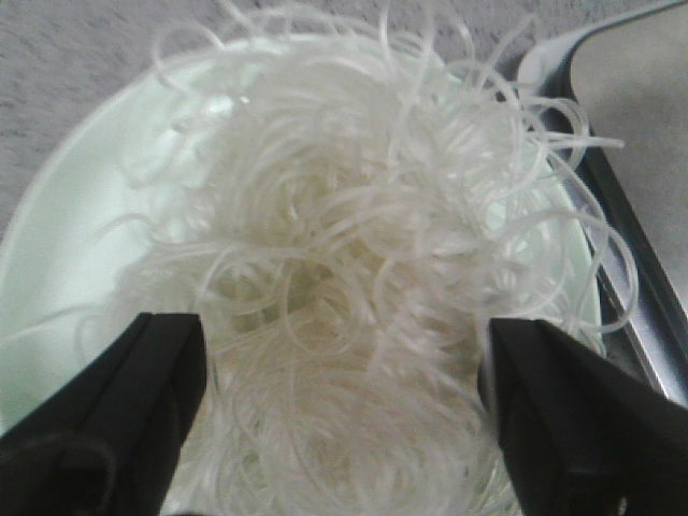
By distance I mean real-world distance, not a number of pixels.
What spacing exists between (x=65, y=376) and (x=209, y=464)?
6.8 cm

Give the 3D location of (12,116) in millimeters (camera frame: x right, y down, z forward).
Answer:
(-121, -43, 193)

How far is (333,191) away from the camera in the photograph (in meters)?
0.140

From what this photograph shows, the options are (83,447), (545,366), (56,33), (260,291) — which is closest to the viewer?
(83,447)

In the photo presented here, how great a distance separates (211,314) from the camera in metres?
0.135

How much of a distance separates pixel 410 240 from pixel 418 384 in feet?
0.108

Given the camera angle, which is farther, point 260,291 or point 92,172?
point 92,172

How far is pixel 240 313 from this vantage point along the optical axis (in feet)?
0.429

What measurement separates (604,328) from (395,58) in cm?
10.9

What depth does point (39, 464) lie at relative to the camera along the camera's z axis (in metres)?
0.067

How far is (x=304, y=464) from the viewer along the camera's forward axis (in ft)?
0.373

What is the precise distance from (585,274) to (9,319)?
17.6cm

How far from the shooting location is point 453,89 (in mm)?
172

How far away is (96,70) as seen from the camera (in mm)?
199

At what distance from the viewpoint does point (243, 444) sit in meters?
0.122

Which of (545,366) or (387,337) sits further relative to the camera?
(387,337)

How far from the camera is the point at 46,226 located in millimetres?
165

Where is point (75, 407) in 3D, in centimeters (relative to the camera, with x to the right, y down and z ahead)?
(-3.9, 2.5, 7.8)

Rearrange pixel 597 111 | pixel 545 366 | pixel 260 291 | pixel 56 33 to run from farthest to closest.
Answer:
1. pixel 56 33
2. pixel 597 111
3. pixel 260 291
4. pixel 545 366

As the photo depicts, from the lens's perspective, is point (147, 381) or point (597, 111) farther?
point (597, 111)

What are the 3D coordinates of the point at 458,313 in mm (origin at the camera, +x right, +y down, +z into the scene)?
(26, 18, 121)

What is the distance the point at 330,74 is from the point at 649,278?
11.6 centimetres
